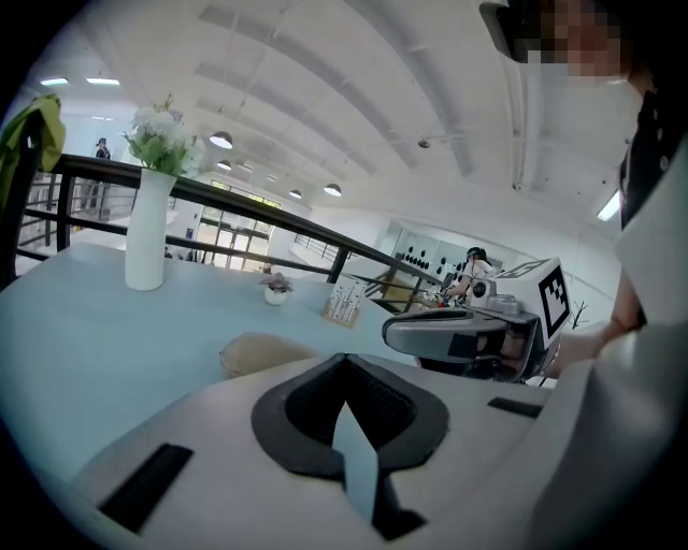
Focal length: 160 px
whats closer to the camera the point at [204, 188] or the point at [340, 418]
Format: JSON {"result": "point at [340, 418]"}
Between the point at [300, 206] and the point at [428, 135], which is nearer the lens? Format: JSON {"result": "point at [428, 135]"}
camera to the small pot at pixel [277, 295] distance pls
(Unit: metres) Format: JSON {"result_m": 0.399}
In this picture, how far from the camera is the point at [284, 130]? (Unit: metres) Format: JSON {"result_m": 3.571}
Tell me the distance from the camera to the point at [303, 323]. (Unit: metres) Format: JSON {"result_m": 0.389}
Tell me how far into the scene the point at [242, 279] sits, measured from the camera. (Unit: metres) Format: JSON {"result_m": 0.475}
